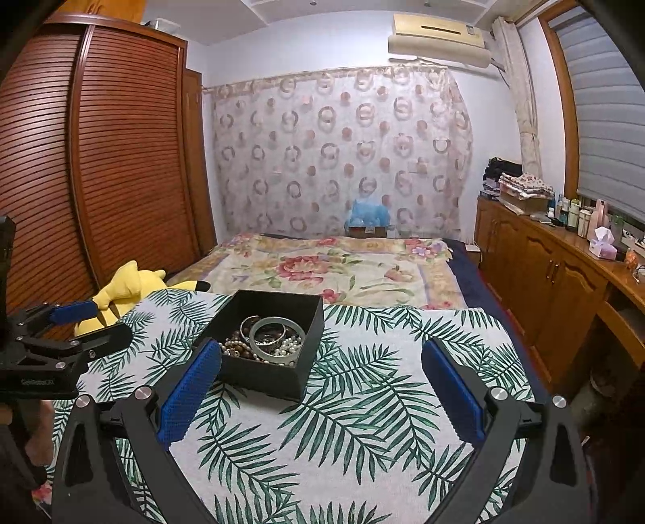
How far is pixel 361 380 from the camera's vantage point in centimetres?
26.3

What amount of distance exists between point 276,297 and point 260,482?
238 mm

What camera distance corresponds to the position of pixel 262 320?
31.1cm

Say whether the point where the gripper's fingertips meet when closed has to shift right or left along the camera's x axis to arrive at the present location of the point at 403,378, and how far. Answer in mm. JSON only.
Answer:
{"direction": "right", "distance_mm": 94}

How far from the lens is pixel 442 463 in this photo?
0.15m

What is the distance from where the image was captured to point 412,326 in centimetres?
33.7

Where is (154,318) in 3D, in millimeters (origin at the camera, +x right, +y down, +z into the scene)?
(-313, 87, 385)

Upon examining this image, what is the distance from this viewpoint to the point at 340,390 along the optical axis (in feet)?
0.83

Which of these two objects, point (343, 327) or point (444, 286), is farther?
point (444, 286)

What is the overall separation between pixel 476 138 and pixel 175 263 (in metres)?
2.40

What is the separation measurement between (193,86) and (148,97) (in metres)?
1.23

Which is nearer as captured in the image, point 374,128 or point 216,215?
point 374,128

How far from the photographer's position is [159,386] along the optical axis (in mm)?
67

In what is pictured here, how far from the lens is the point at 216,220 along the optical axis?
2.36 meters

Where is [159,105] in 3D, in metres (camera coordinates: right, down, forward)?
(-0.843, -0.865, 0.864)

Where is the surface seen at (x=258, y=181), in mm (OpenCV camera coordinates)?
(-571, -821, 2104)

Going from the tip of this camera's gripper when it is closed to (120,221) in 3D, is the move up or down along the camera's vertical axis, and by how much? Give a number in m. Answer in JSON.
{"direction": "up", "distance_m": 0.256}

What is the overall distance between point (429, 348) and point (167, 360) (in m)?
0.35

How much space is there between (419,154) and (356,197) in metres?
0.67

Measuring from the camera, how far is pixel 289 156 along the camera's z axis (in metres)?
1.97

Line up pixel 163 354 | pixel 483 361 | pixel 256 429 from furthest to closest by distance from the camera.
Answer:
pixel 163 354 > pixel 483 361 > pixel 256 429

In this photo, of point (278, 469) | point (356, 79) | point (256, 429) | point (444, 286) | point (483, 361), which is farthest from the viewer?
point (356, 79)

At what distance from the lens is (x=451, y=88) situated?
1419 mm

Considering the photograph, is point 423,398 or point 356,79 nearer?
point 423,398

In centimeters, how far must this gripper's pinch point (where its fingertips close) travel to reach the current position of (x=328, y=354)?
19.0

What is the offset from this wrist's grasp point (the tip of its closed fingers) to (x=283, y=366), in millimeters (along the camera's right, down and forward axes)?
(-37, 52, 90)

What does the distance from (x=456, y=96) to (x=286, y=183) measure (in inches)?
66.96
